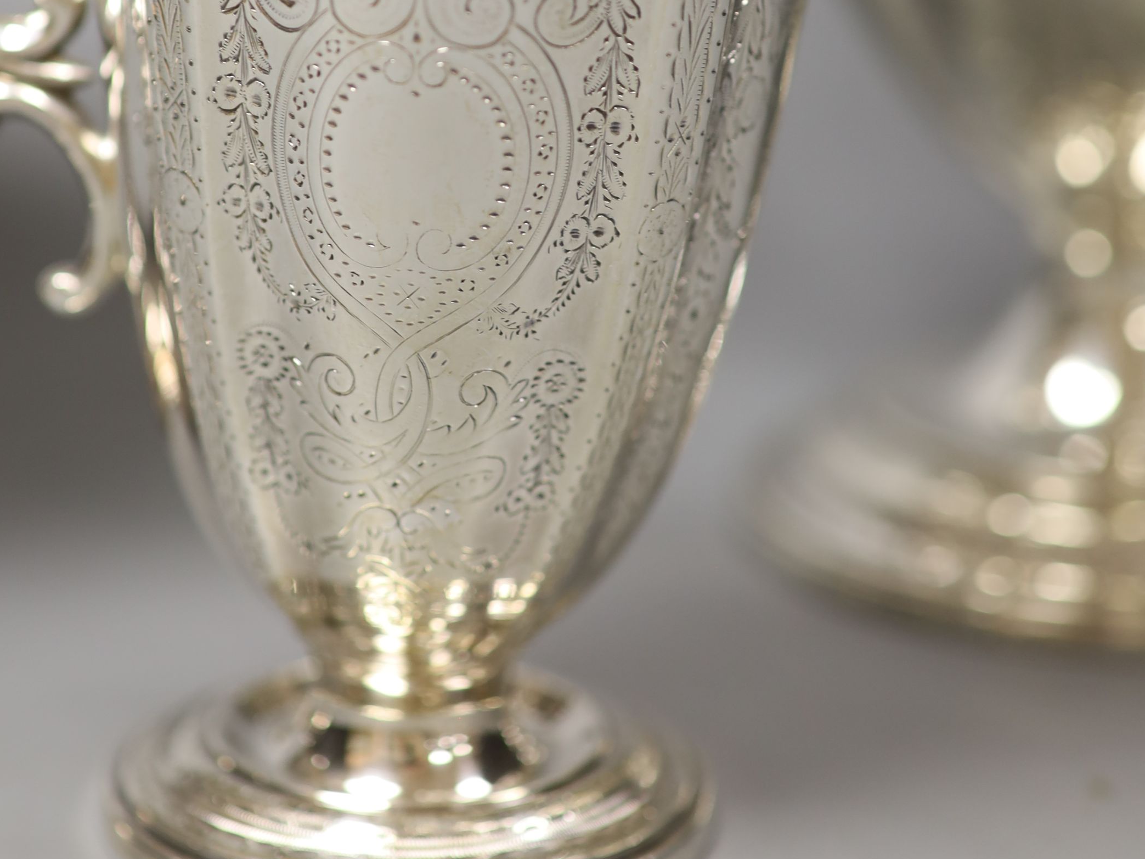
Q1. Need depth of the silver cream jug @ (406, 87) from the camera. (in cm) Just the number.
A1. 36.4

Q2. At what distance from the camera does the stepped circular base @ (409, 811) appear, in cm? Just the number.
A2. 38.3

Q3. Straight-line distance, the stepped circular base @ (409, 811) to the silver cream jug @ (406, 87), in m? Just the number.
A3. 0.064

